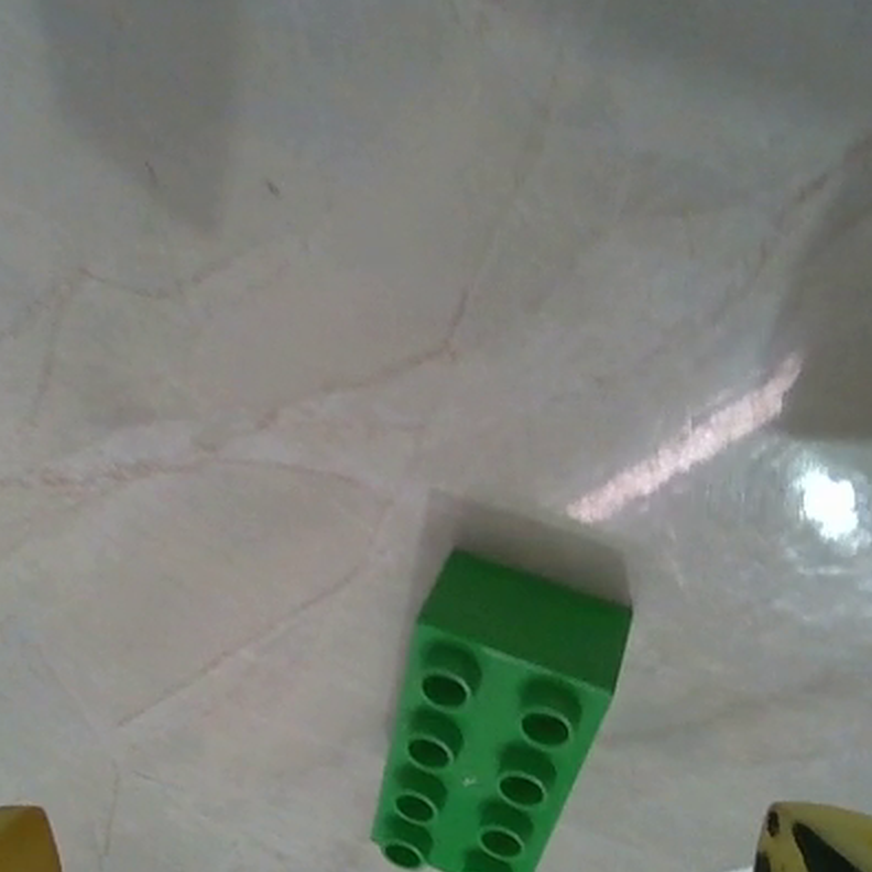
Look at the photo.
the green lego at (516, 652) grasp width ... 3 cm.
